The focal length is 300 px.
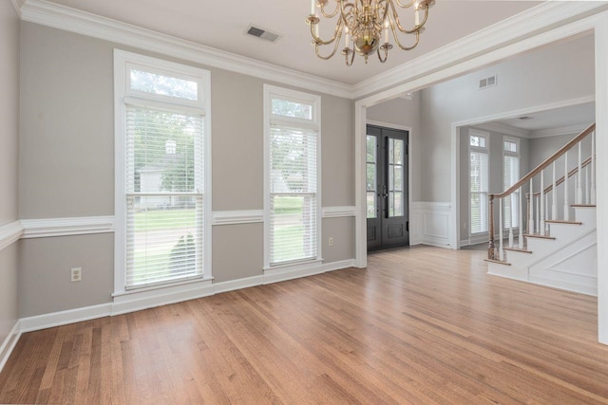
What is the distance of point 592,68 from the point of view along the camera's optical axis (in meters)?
4.59

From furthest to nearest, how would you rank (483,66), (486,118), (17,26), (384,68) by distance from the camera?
1. (486,118)
2. (384,68)
3. (483,66)
4. (17,26)

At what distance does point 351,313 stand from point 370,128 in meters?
4.13

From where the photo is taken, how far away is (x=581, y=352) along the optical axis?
2.26 m

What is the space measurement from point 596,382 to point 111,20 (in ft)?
15.9

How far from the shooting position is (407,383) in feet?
6.26

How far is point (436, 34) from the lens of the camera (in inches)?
126

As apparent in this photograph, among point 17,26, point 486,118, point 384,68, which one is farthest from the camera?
point 486,118

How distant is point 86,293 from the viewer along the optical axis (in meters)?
2.91

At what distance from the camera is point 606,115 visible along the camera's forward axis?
2.32 metres

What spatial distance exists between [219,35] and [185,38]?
0.40 m

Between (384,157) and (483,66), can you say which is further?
(384,157)

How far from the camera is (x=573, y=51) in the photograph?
4.78 metres

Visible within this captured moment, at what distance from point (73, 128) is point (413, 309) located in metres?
3.76

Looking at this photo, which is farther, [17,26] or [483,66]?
[483,66]

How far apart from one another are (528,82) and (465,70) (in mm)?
2857

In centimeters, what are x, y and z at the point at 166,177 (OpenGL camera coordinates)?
(-150, 27, -329)

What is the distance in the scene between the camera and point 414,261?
5273mm

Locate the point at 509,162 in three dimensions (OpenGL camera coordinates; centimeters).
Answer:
(536, 104, -787)

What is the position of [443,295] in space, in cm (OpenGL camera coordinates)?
(162, -108, -352)

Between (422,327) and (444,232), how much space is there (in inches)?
171

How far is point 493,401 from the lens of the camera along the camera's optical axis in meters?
1.73

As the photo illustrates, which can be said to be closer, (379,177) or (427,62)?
(427,62)
